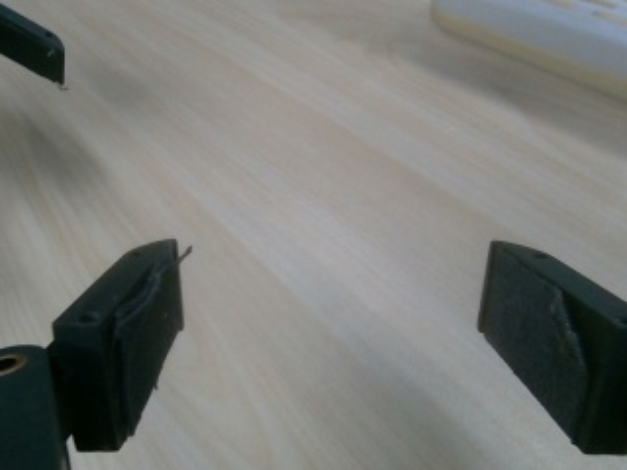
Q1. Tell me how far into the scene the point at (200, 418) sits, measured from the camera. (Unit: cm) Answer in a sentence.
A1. The distance from the camera to the point at (200, 418) is 15.4 centimeters.

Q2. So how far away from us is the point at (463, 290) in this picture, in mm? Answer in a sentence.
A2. The point at (463, 290) lies at roughly 166 millimeters from the camera.

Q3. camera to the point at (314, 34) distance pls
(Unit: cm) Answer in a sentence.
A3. From where the picture was taken, the point at (314, 34) is about 27.4 centimeters away.

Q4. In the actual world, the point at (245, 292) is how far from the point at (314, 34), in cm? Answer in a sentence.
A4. In the real scene, the point at (245, 292) and the point at (314, 34) are separated by 18.3 centimeters, point to point.

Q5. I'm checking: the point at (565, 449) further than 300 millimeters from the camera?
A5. nope

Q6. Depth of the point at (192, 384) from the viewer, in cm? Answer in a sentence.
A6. The point at (192, 384) lies at roughly 16.2 centimeters from the camera.

